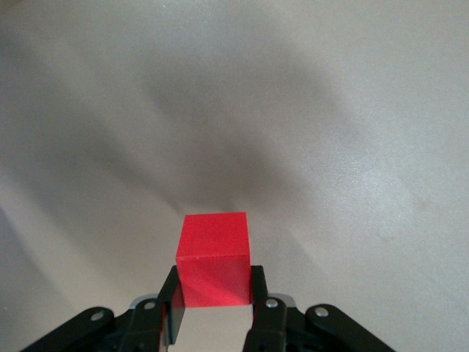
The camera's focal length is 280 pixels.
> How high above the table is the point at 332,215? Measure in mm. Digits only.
0
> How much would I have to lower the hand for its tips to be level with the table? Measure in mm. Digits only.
64
